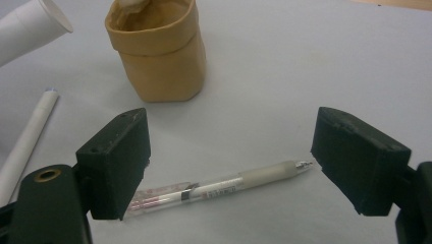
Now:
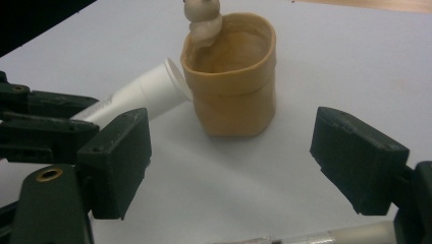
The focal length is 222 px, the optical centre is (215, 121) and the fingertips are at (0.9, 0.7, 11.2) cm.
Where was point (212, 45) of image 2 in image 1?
[141, 12]
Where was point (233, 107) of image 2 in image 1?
[159, 68]
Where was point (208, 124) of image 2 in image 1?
[140, 89]
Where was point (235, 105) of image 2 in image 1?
[160, 66]
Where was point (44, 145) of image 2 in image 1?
out of view
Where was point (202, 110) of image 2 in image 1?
[132, 74]
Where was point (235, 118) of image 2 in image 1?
[163, 80]
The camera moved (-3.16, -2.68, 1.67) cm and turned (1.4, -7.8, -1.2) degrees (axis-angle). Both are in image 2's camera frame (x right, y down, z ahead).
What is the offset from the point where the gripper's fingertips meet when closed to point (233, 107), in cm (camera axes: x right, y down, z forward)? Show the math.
Match in image 1: (159, 68)
Lens distortion: small
With the camera's turn undone = (159, 68) rotated by (-1.4, 7.8, 1.2) degrees = (192, 74)
Disparity in x = 192 - 233 = -41 px
Pixels from centre = 192 - 215 = -23 px
Depth = (focal length * move right - pixels from centre * move ahead) / disparity = (222 * (-3.16) - (-23) * 1.67) / (-41) = (-701.52 - (-38.41)) / (-41) = -663.11 / (-41) = 16.2 cm
Right of the camera = (x - centre x) * depth / focal length = (233 - 215) * 16.2 / 222 = 1.3 cm
Down from the camera = (y - centre y) * depth / focal length = (107 - 121) * 16.2 / 222 = -1.0 cm
Offset = (right, down, depth) - fingertips = (1.3, -1.0, 16.2) - (0.9, 0.7, 11.2) = (0.4, -1.7, 5.0) cm
Would the fingertips close on that exact spot? no
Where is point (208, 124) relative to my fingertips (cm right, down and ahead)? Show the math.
Match in image 1: (140, 89)
Lens distortion: small
With the camera's turn undone = (140, 89) rotated by (-1.4, 7.8, 1.2) degrees = (173, 94)
Disparity in x = 173 - 208 = -35 px
Pixels from centre = 173 - 215 = -42 px
Depth = (focal length * move right - pixels from centre * move ahead) / disparity = (222 * (-3.16) - (-42) * 1.67) / (-35) = (-701.52 - (-70.14)) / (-35) = -631.38 / (-35) = 18.0 cm
Right of the camera = (x - centre x) * depth / focal length = (208 - 215) * 18.0 / 222 = -0.6 cm
Down from the camera = (y - centre y) * depth / focal length = (124 - 121) * 18.0 / 222 = 0.2 cm
Offset = (right, down, depth) - fingertips = (-0.6, 0.2, 18.0) - (0.9, 0.7, 11.2) = (-1.5, -0.5, 6.8) cm
Would the fingertips close on that exact spot? no
